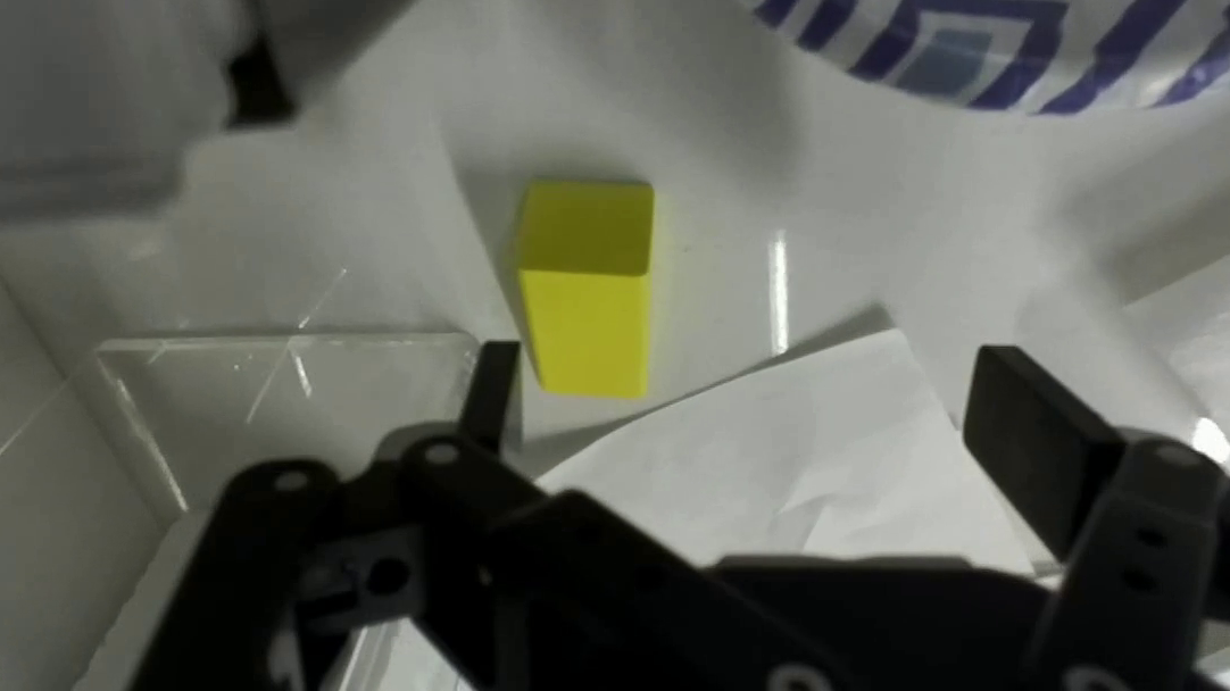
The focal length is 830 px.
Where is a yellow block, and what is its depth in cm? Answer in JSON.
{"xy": [592, 294], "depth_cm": 19.0}
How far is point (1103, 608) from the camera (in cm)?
7.9
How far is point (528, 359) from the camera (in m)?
0.227
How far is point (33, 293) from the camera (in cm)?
23.4
